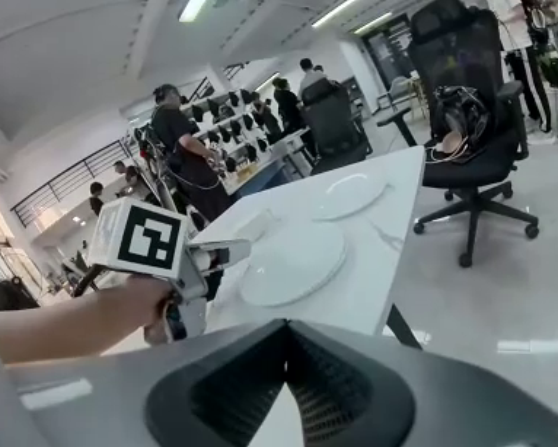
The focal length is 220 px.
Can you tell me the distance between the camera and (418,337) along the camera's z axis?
0.757m

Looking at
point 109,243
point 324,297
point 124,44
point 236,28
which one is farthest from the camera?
point 236,28

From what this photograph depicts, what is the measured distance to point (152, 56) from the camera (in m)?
2.559

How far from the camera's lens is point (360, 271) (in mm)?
222

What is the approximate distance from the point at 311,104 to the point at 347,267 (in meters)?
2.130

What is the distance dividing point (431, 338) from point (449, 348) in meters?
0.083

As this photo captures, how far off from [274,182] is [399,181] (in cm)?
201.2

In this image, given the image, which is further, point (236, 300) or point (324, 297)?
point (236, 300)

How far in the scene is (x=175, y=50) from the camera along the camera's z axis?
277.1 centimetres

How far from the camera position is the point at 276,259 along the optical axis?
12.97 inches

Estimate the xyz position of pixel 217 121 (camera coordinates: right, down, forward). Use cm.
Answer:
(-96.6, -158.3, 318.0)

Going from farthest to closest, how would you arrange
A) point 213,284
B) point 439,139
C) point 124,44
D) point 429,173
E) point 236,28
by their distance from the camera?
point 236,28 → point 124,44 → point 439,139 → point 429,173 → point 213,284

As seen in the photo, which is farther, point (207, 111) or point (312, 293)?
point (207, 111)

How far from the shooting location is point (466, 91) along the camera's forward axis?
678mm

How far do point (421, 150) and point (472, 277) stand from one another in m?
0.833

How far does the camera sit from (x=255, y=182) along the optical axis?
6.661 ft

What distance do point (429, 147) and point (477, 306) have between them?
2.660ft

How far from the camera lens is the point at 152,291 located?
211 millimetres

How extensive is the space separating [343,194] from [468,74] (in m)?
1.058

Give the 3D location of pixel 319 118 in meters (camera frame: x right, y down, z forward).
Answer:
(0.394, -1.024, 1.988)

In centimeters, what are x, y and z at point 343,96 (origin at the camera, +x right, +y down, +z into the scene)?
(58.0, -115.7, 178.0)

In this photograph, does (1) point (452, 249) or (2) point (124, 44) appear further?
(2) point (124, 44)

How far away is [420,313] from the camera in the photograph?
83.2 centimetres
